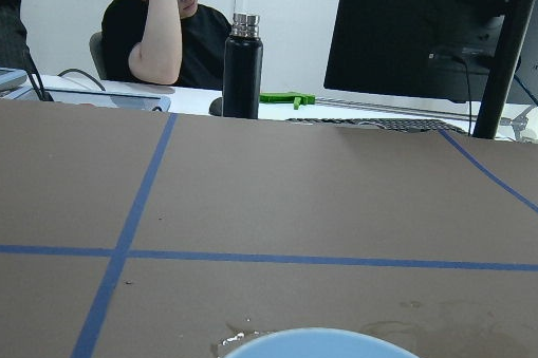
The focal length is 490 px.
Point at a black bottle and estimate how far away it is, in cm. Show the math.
Position in the image: (240, 81)
Edges: (225, 64), (260, 67)
Apparent size = √((260 − 225)² + (67 − 64)²) = 35 px
Physical size ≈ 6.6 cm
Depth = focal length × physical size ÷ apparent size = 490 × 6.6 ÷ 35 = 92.4 cm
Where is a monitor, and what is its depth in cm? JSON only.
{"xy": [400, 43], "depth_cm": 79.8}
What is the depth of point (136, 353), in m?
0.256
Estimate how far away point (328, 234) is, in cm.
40.5
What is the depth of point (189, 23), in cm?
138.2
